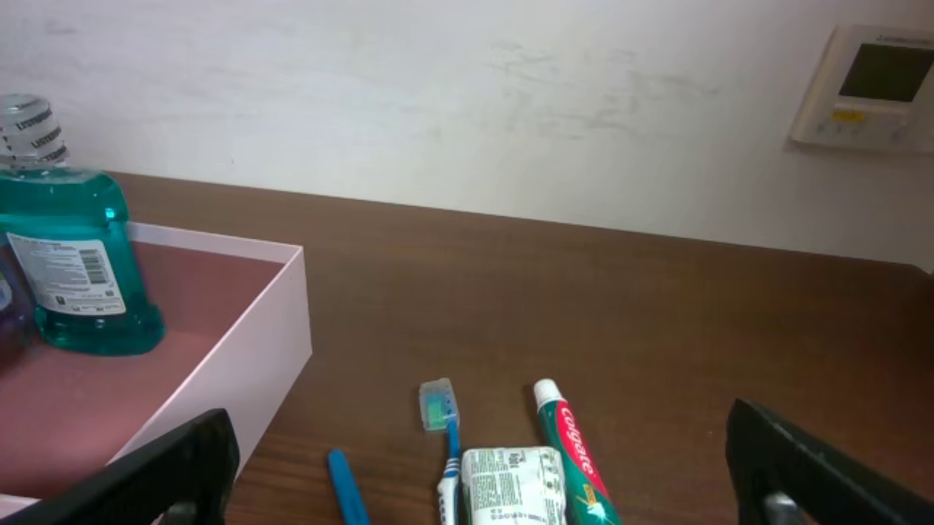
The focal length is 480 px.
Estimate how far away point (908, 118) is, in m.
0.514
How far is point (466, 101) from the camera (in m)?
0.557
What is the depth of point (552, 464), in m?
0.257
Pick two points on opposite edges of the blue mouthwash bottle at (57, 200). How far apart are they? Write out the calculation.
True span ≈ 17.4 cm
Edge pixels: (24, 95), (105, 354)
Apparent span = √((105 − 24)² + (354 − 95)²) = 271 px
